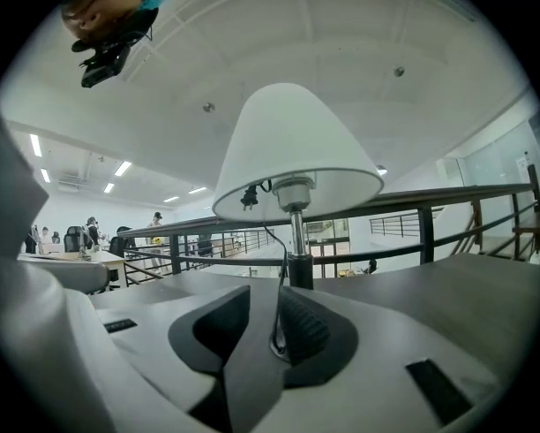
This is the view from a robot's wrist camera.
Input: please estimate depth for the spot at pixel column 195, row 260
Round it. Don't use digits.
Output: twenty-seven inches
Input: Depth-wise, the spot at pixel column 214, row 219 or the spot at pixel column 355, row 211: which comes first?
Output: the spot at pixel column 355, row 211
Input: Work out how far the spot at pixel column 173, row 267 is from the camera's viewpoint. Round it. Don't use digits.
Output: twenty-nine inches
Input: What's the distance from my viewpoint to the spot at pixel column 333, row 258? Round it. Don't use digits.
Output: twenty inches
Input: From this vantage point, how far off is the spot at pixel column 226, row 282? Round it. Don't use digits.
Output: eighteen inches
